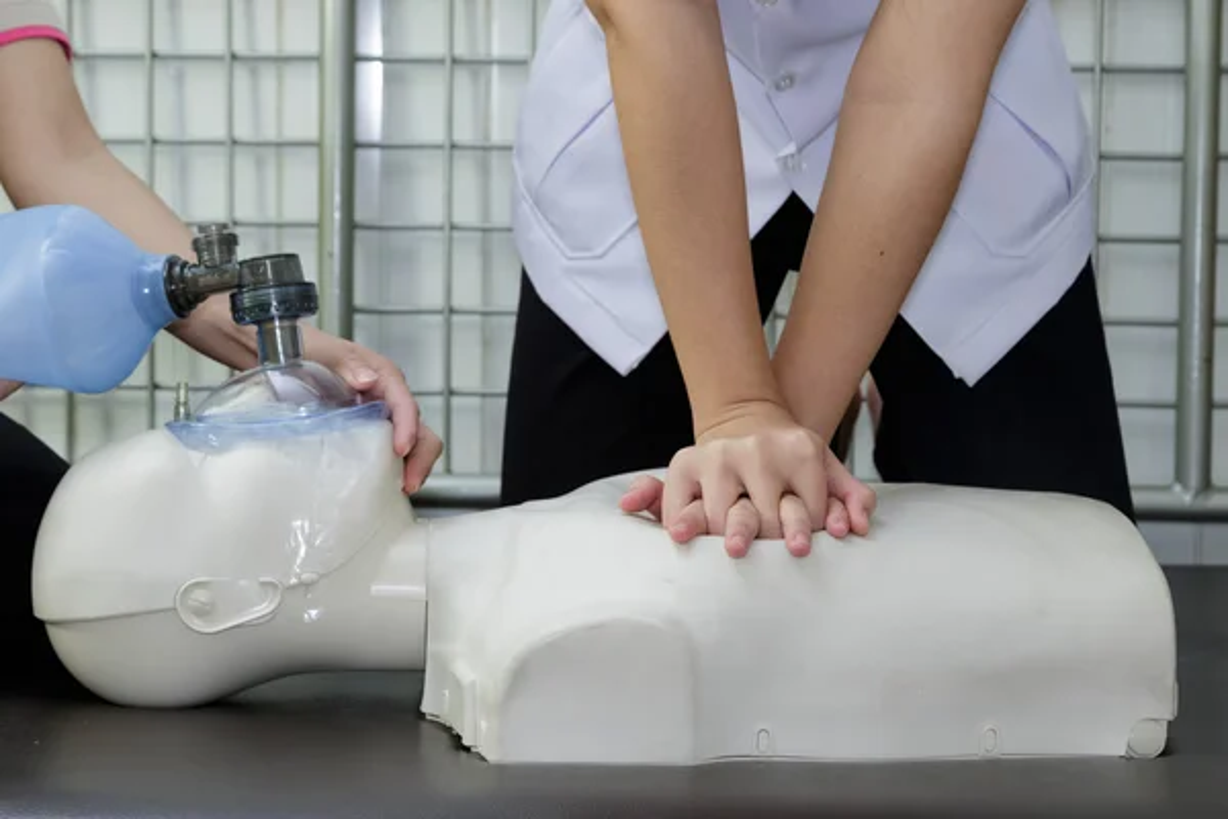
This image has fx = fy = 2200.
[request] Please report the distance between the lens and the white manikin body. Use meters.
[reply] 1.16 m.
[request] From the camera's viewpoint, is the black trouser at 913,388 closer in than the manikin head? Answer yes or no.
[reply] No.
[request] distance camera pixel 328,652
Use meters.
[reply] 1.28 m.
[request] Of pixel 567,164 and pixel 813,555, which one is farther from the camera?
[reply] Pixel 567,164.
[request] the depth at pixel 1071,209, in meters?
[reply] 1.55 m.
